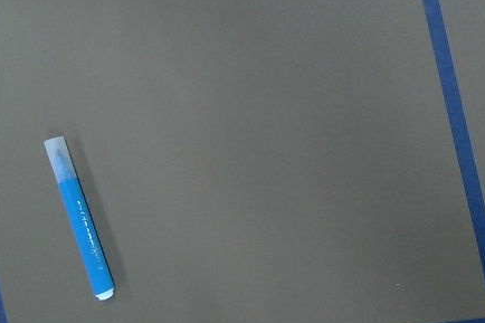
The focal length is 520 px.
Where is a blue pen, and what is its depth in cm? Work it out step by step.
Position in the image: (68, 183)
Opposite edges: (53, 137), (107, 299)
Size in the image = sqrt((107 - 53)^2 + (299 - 137)^2) = 171 px
Actual size ≈ 13.3 cm
Depth = focal length * actual size / size in the image = 520 * 13.3 / 171 = 40.4 cm
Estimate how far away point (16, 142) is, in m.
0.430
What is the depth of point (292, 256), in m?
0.372
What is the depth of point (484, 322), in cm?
34.0
